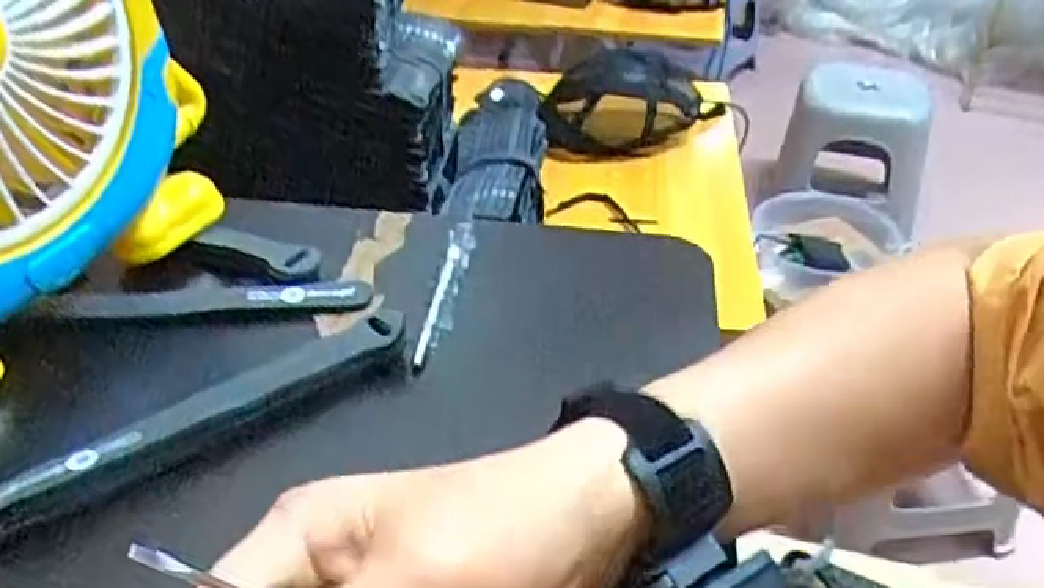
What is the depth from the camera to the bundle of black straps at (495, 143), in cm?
91.3
